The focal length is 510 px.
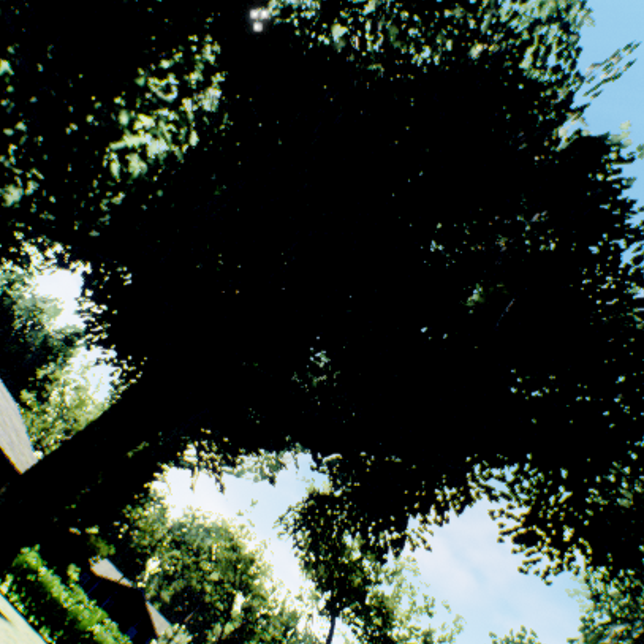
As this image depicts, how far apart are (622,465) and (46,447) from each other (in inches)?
2861

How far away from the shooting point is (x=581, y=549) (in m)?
16.2

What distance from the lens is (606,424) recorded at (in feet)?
56.8

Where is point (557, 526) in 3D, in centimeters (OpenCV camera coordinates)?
(807, 697, 1700)

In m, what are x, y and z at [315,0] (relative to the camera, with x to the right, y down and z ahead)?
(-0.17, -10.36, 16.39)

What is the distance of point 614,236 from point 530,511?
10046 millimetres

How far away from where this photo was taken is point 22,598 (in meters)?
25.1

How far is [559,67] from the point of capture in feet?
52.4

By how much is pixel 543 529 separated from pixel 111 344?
56.4 ft

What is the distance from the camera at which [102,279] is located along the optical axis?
20592mm

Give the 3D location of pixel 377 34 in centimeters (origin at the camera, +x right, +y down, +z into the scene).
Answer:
(182, -929, 1632)

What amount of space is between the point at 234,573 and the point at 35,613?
159ft

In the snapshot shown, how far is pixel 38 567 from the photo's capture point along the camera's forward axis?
1019 inches

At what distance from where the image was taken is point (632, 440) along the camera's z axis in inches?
652

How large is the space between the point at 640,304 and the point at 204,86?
14.8 metres

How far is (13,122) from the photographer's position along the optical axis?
29.1m

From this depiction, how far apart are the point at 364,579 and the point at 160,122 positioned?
3520 cm

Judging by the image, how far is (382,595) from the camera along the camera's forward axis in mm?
38338
